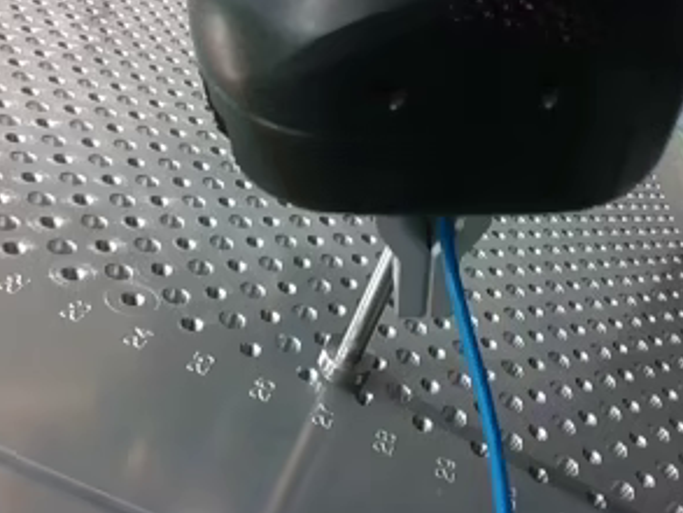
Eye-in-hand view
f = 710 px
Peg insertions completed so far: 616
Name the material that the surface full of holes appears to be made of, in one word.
Metal
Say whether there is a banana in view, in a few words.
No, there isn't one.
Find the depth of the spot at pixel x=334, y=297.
about 26.5 centimeters
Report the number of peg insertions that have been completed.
So far, 616 peg insertions have been completed.
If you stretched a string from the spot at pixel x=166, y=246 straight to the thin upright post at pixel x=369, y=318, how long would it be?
about 8.3 centimeters
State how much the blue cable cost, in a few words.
Can't tell from the photo.
